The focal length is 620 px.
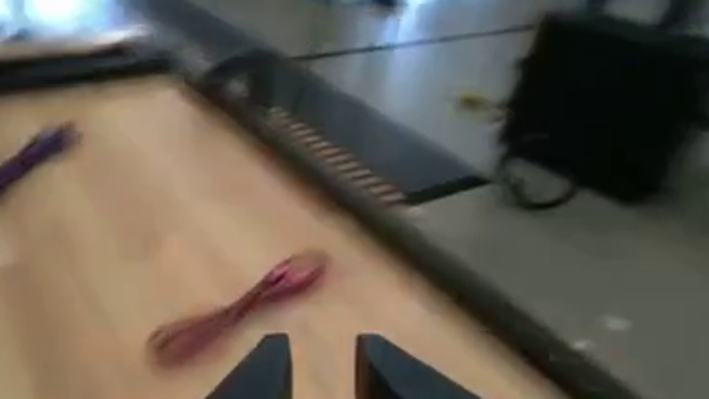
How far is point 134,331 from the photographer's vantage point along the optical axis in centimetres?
37.0

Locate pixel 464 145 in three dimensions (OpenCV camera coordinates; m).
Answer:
(0.464, -0.228, 2.777)

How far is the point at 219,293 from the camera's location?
0.41m

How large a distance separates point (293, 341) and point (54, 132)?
1.089ft

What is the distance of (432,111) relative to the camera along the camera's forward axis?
3067 millimetres

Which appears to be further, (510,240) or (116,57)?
(510,240)

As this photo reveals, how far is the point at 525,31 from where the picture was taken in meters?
4.33

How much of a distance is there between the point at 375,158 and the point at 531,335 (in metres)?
2.18

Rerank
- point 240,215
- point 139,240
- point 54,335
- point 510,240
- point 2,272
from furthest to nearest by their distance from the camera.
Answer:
point 510,240, point 240,215, point 139,240, point 2,272, point 54,335

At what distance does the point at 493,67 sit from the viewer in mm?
3691

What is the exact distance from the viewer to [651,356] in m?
1.79

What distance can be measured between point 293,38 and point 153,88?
3.12 m

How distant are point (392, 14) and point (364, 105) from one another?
1.58 metres

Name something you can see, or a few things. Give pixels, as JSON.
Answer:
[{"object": "maroon cable", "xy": [240, 308]}]

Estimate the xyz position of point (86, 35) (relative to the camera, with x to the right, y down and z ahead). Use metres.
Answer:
(-0.356, -0.218, 0.791)

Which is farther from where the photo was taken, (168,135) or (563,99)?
(563,99)

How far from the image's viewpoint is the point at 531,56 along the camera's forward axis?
246.3 cm

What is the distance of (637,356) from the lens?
1.78 meters
